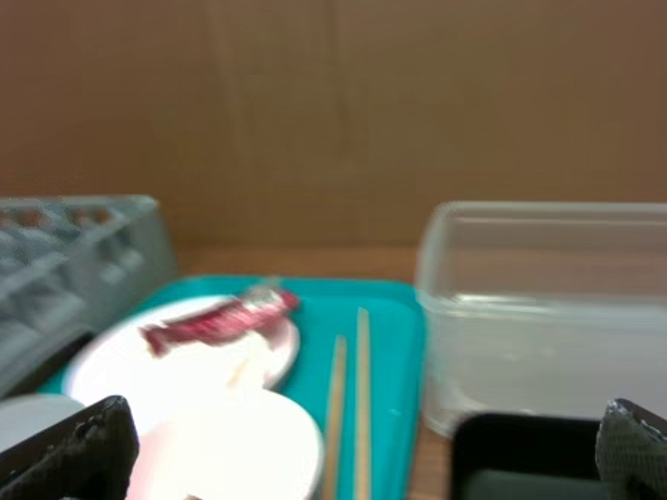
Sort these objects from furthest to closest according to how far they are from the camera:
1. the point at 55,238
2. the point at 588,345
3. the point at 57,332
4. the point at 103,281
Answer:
the point at 55,238
the point at 103,281
the point at 57,332
the point at 588,345

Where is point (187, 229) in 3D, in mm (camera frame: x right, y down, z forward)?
(-206, -30, 703)

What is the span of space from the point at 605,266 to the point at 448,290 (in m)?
0.14

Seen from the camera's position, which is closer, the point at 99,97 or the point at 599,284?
the point at 599,284

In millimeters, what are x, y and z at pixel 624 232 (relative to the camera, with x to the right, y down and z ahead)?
(255, -16, 406)

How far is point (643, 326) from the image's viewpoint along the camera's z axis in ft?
0.88

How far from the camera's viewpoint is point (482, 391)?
0.33 m

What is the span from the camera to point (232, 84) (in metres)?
0.60

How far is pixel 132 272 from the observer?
527 millimetres

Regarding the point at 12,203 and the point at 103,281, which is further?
the point at 12,203

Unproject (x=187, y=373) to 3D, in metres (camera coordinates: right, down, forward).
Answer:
(-0.125, 0.107, 0.426)

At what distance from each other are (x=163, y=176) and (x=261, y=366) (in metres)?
0.38

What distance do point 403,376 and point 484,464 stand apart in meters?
0.10

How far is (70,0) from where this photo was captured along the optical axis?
0.60 metres

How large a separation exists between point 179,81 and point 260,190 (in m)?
0.17

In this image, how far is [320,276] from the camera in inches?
22.91

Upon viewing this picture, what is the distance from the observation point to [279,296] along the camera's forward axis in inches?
18.08

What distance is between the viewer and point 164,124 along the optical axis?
642 millimetres

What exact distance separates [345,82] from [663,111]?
1.152 ft

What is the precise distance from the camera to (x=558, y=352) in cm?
29.6

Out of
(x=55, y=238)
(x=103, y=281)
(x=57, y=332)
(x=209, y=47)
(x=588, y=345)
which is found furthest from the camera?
(x=55, y=238)

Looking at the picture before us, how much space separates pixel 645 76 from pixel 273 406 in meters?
0.49

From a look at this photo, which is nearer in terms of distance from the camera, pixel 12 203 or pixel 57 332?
pixel 57 332
